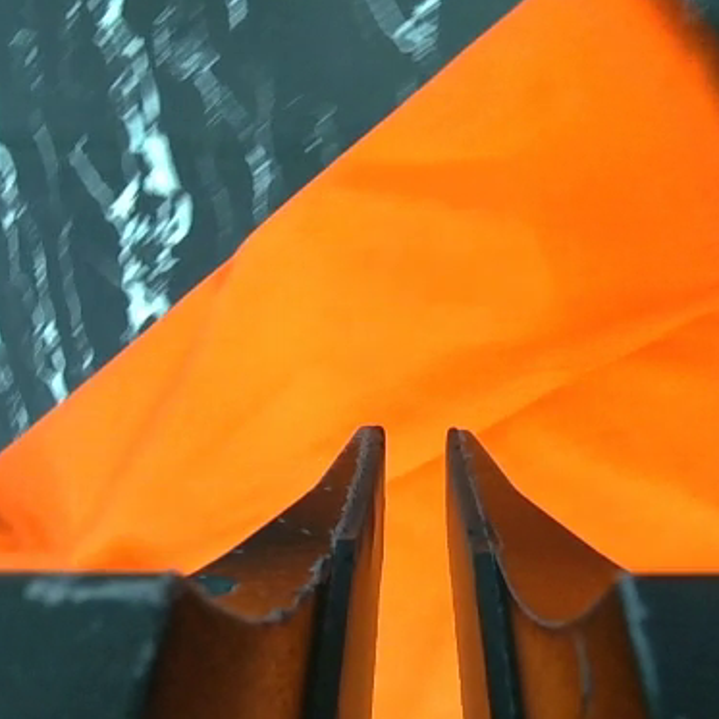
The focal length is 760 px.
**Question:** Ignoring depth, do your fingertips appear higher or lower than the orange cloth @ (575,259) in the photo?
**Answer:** Lower

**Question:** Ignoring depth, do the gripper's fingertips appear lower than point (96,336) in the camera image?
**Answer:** Yes

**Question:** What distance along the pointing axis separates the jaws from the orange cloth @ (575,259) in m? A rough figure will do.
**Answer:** 0.09 m

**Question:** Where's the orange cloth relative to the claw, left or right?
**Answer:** Right

